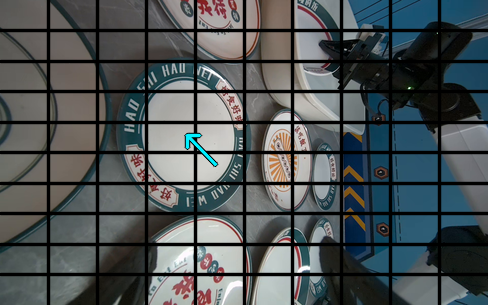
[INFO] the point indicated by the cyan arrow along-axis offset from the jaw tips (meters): 0.147
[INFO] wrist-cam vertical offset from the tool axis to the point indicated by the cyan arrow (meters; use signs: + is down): -0.003
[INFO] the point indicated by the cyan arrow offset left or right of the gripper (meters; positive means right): -0.063
